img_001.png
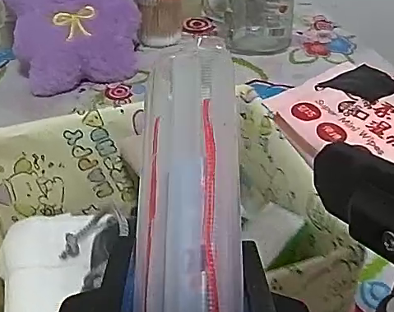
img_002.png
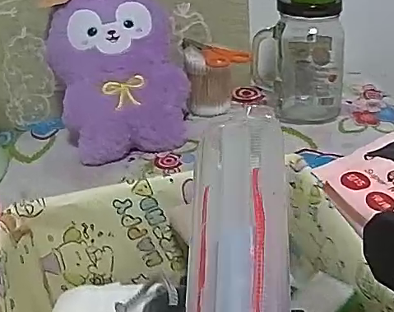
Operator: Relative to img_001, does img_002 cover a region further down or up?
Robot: up
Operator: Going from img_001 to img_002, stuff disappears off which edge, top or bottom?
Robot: bottom
